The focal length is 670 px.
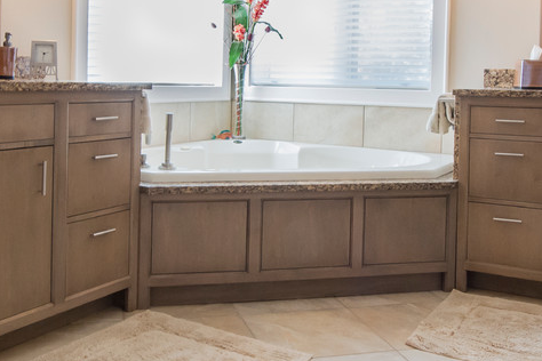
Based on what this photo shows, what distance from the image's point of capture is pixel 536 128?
2.77 m

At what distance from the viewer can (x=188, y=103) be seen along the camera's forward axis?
3736mm

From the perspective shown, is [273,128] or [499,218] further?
[273,128]

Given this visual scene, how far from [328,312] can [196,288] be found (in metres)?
0.55

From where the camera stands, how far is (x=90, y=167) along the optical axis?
248 centimetres

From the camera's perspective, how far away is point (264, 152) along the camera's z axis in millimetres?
3790

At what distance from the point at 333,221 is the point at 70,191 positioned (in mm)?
1077

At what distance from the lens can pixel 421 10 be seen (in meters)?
3.56

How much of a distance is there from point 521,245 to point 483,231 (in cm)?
17

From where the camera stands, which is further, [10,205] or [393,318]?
[393,318]

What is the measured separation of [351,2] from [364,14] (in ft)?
0.35

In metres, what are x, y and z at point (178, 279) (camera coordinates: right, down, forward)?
(-0.37, 0.39, 2.76)

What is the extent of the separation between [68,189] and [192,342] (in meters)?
0.68

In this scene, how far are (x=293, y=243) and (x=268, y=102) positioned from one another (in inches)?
55.6

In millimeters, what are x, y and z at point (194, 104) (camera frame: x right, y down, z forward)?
(-426, -431, 3786)

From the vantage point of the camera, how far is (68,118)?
2354 millimetres

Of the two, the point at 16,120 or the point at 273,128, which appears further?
the point at 273,128

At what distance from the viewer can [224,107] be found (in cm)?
403

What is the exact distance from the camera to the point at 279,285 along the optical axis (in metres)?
2.89

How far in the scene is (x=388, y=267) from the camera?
293 cm

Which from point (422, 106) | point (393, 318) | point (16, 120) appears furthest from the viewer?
point (422, 106)

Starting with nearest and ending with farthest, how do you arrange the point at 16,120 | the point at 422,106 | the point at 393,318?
the point at 16,120
the point at 393,318
the point at 422,106

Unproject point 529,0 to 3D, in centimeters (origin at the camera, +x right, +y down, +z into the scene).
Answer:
(127, -88, 321)
